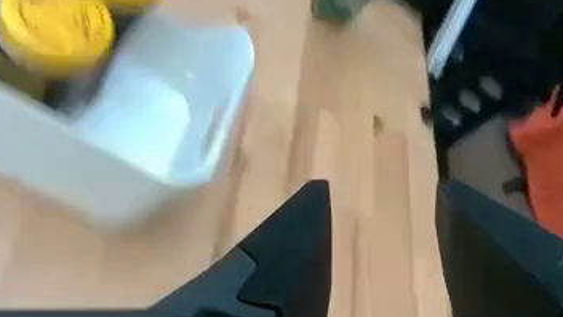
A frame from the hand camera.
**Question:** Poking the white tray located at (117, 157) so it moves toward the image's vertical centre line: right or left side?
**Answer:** left

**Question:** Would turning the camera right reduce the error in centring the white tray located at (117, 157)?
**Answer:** no

